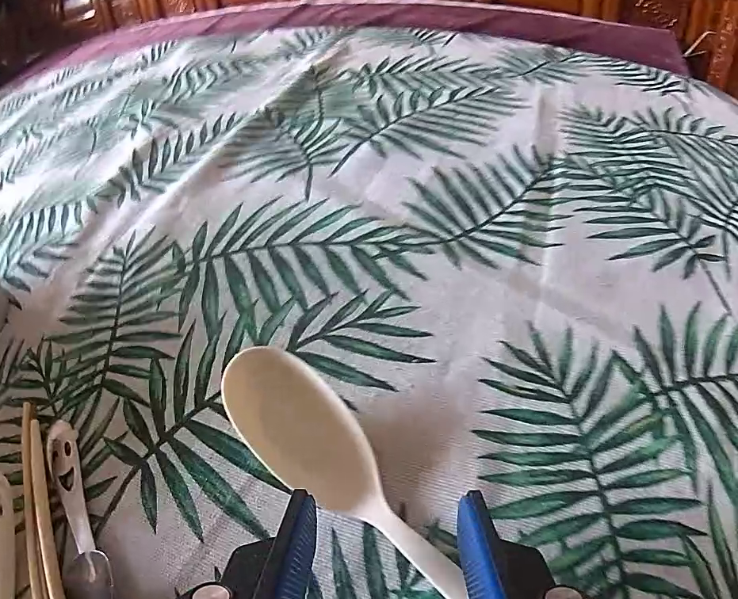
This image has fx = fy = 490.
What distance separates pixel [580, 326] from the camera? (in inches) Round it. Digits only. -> 7
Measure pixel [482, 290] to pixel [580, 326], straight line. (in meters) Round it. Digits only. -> 0.04
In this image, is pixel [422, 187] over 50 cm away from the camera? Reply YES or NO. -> NO.
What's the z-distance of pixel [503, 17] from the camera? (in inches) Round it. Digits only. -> 30
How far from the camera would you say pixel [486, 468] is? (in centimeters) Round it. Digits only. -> 14
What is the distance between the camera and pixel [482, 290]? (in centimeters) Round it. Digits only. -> 19
